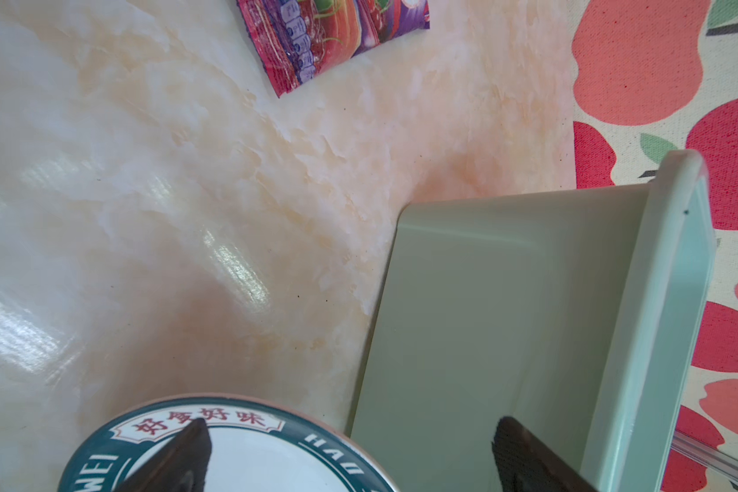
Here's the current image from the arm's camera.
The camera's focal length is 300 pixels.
Sliding the camera sideways to centre the mint-green bin seen at (x=545, y=295), which way should it move, left or right?
Right.

Would the test x > width / 2 evaluate to true for the mint-green bin seen at (x=545, y=295)?
Yes.

